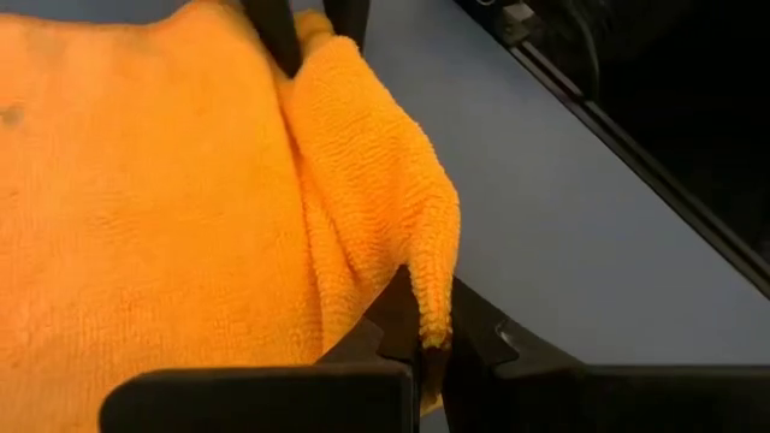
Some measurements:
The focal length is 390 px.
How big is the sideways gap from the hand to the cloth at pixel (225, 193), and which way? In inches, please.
I'd say 2.5 in left.
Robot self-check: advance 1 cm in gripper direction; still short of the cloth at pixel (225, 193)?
yep
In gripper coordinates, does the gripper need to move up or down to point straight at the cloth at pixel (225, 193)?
You'd move up.
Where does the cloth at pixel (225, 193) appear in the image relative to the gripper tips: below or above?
The cloth at pixel (225, 193) appears above the gripper tips in the image.
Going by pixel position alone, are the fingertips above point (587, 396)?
Yep.
